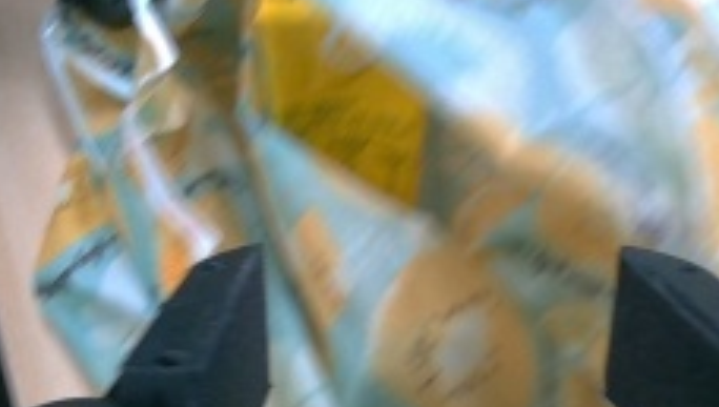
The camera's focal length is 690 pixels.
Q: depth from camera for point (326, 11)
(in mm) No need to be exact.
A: ~164 millimeters.
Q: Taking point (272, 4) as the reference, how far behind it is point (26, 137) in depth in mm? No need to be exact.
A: ~110 millimeters.
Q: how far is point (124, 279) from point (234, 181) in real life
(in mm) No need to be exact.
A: ~47 millimeters.
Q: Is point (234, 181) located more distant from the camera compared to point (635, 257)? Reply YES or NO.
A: YES.
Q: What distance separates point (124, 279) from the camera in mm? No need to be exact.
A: ~219 millimeters.
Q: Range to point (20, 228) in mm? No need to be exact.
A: ~251 millimeters.
